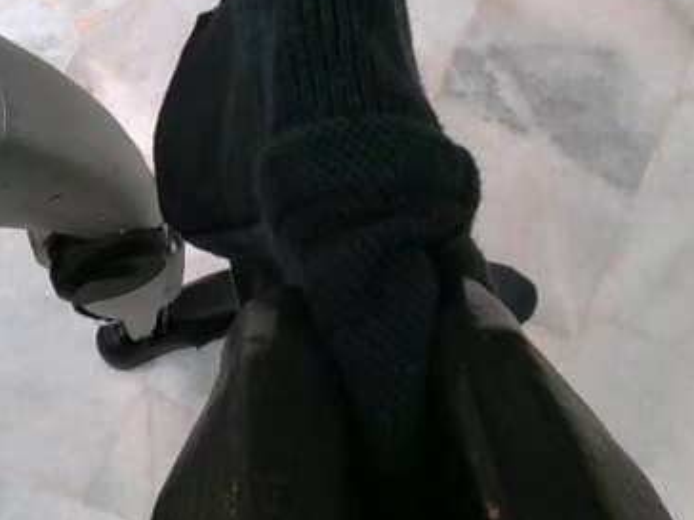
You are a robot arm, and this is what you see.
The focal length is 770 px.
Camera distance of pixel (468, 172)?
I'd say 8.0 cm.

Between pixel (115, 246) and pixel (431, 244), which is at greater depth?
That would be pixel (115, 246).

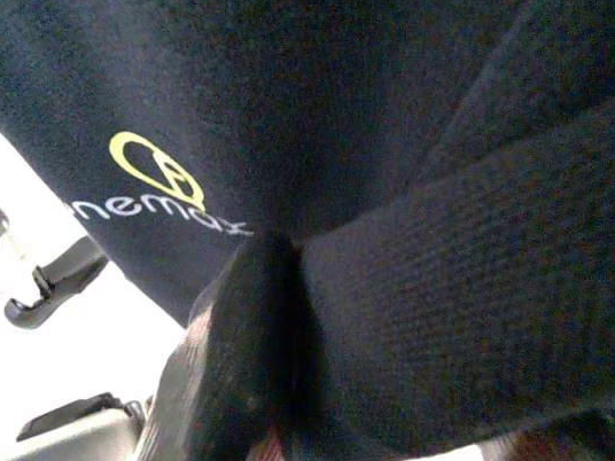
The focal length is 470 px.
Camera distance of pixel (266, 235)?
I'd say 7.9 cm.

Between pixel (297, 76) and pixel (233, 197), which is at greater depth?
That would be pixel (233, 197).

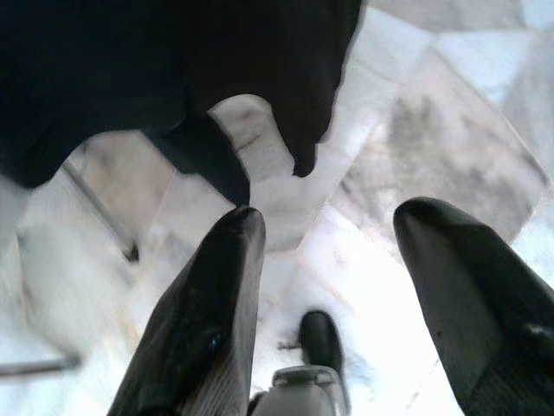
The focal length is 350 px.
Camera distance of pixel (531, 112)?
I'd say 62.8 cm.

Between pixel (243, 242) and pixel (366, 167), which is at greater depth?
That would be pixel (366, 167).

